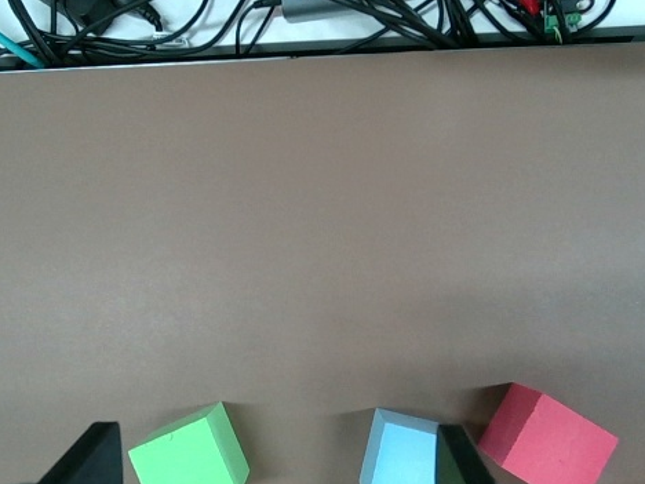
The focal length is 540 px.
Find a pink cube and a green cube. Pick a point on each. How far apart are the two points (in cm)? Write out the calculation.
Pink cube: pixel (535, 439), depth ≈ 37.0 cm
Green cube: pixel (192, 470), depth ≈ 36.8 cm
Offset across the image ≈ 23.9 cm
Depth offset = 37.0 - 36.8 = 0.2 cm
Total distance = √(offset across the image² + depth offset²) = √(23.9² + 0.2²) = 23.9 cm
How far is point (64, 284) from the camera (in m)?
0.44
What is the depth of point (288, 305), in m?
0.44
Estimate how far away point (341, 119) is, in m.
0.46
